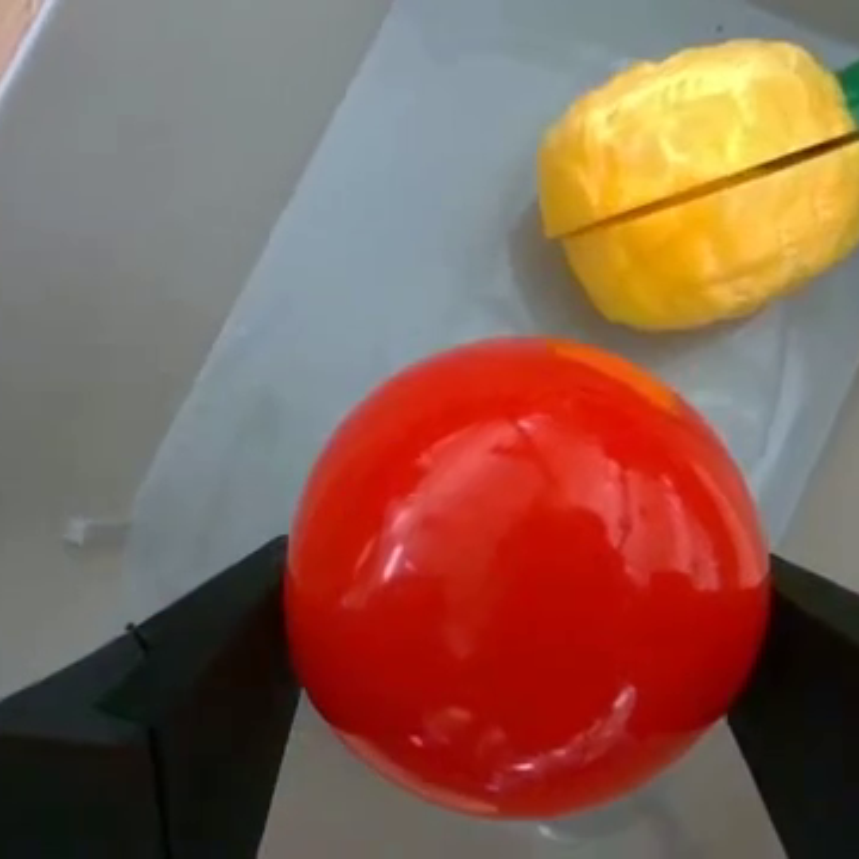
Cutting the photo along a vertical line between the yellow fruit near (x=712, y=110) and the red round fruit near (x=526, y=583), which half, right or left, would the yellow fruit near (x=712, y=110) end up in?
right
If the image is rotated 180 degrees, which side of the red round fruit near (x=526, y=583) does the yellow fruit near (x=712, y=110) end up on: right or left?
left
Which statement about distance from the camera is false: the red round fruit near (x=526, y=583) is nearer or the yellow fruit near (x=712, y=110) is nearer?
the yellow fruit is nearer
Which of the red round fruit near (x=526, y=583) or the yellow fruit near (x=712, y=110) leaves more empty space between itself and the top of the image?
the red round fruit
